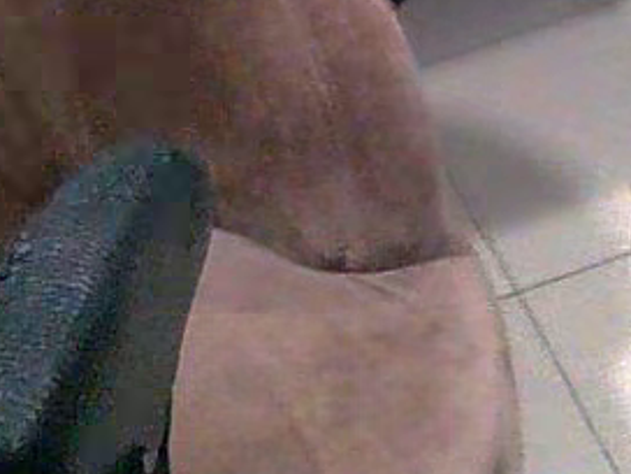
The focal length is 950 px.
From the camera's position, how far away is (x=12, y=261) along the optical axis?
7.5 centimetres

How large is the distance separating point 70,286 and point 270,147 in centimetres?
63.9

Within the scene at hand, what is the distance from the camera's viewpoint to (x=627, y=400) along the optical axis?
1053mm

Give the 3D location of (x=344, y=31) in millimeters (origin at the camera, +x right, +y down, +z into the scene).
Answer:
(20, -143, 648)

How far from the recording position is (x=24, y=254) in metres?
0.076

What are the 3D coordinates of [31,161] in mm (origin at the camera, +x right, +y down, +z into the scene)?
(-248, -67, 834)

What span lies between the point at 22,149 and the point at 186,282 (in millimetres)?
776

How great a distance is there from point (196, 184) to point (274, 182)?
62.9 cm

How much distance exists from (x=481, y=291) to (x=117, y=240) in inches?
27.09

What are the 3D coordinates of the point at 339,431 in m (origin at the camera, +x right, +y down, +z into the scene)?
(0.017, 0.126, 0.642)

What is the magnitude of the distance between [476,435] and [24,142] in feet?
1.491

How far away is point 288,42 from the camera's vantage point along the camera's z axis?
2.167 ft

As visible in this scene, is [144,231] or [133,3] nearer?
[144,231]

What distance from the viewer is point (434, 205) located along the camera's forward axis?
2.312 feet

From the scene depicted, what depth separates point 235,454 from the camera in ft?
2.085

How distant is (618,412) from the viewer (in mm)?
1044

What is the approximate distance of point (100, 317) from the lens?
0.228 ft

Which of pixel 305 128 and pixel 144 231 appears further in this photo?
pixel 305 128

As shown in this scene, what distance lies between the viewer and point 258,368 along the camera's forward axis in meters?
0.692

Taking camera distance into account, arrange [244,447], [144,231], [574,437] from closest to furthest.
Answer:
1. [144,231]
2. [244,447]
3. [574,437]

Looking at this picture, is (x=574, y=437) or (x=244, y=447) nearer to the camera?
(x=244, y=447)

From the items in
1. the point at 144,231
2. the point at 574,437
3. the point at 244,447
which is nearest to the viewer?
the point at 144,231

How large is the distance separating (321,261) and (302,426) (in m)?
0.152
